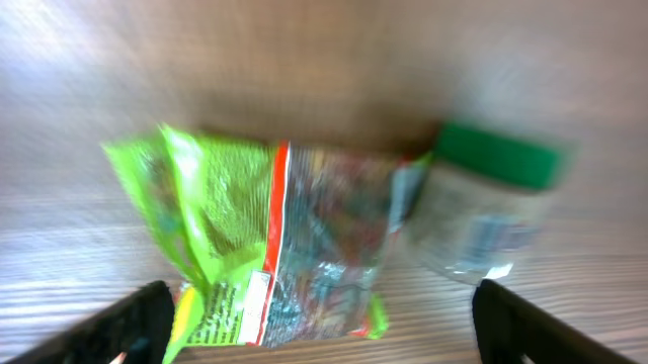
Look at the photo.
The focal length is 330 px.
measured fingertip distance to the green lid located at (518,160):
122 millimeters
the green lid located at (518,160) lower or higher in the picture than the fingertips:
higher
